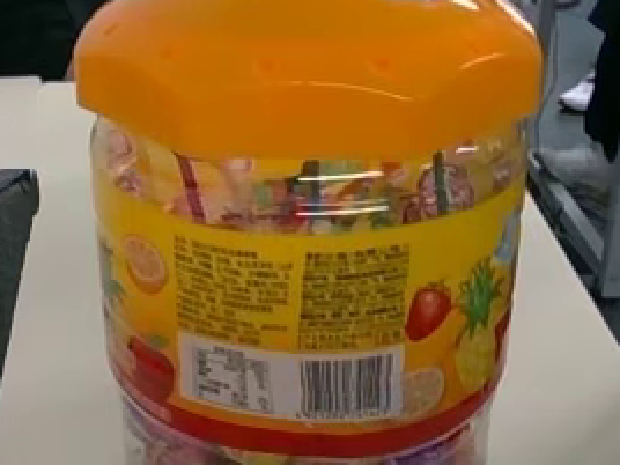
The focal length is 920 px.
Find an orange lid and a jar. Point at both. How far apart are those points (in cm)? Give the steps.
Orange lid: pixel (285, 45), depth ≈ 22.3 cm
Jar: pixel (313, 102), depth ≈ 22.1 cm
Difference across the image ≈ 1.6 cm
Depth difference = 22.3 - 22.1 = 0.2 cm
Distance = √(difference across the image² + depth difference²) = √(1.6² + 0.2²) = 1.6 cm
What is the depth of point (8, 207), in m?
0.094
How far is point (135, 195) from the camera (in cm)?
24.9
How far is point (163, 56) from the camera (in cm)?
23.5
